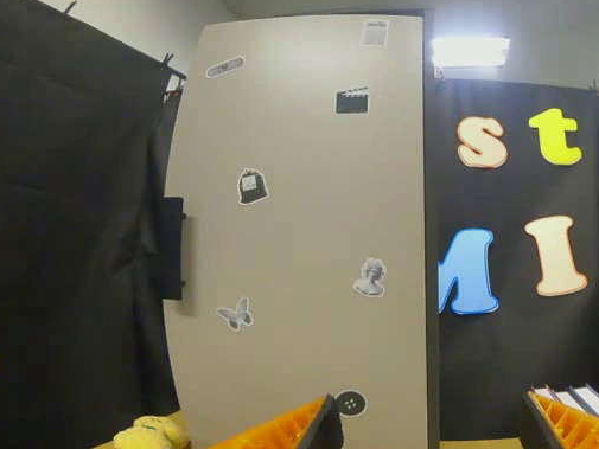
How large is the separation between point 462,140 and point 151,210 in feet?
4.06

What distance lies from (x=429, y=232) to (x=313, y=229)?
0.14 meters

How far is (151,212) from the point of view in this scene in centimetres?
149.6

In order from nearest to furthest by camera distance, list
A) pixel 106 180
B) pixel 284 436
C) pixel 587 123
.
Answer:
1. pixel 284 436
2. pixel 587 123
3. pixel 106 180

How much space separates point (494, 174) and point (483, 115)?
0.27 meters

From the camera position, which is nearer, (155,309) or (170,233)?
(170,233)

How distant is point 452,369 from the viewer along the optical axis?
1040mm

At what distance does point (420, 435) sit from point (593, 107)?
140.5cm

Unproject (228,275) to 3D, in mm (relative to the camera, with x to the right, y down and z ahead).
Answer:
(-92, 70, 472)

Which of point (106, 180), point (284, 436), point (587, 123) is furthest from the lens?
point (106, 180)

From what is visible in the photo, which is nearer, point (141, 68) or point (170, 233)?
point (170, 233)

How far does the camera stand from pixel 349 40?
49.1cm

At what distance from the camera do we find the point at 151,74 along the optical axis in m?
1.75

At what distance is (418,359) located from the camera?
1.354 feet

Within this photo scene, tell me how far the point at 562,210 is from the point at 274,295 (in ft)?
3.43

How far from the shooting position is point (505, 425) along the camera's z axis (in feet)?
3.00

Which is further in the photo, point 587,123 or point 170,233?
point 587,123

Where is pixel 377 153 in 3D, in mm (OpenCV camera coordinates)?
(93, -99, 455)

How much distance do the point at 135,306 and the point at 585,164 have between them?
1.78m

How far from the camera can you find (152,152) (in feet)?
5.18

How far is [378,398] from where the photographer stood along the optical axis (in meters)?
0.41

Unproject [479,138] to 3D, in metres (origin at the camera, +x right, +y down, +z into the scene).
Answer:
(0.607, -0.350, 1.186)

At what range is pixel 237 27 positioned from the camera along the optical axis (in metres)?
0.54
